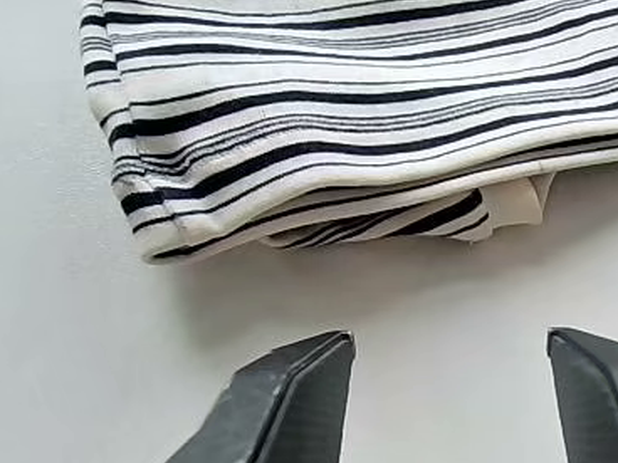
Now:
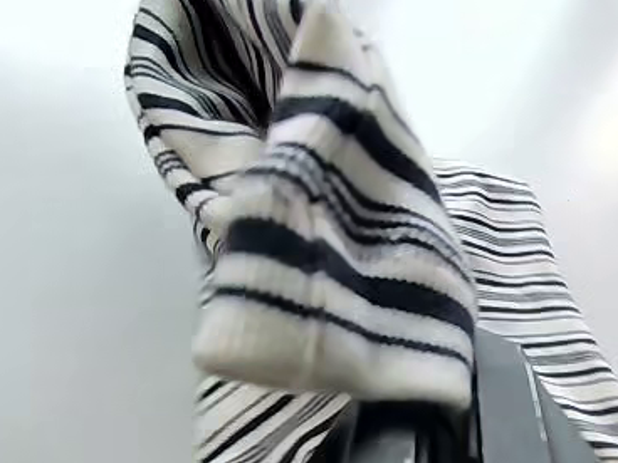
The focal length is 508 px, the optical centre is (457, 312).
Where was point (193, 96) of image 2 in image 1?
moved
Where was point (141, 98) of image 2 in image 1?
moved
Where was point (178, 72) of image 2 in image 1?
moved
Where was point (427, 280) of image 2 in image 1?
moved
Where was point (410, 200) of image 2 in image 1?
moved
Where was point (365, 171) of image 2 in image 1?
moved
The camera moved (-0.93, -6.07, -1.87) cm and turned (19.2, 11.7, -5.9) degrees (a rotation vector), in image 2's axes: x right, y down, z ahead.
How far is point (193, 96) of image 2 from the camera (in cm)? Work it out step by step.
Match in image 1: it moved, so can't triangulate
Depth by eye ≈ 11.5 cm
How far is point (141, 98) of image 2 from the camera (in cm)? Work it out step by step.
Match in image 1: it moved, so can't triangulate
Depth by eye ≈ 11.2 cm
